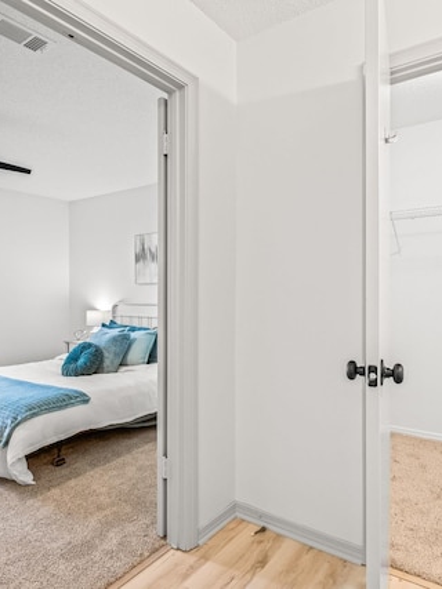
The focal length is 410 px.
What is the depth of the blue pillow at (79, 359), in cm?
355.5
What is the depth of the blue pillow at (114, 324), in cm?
469.9
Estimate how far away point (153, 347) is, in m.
4.102
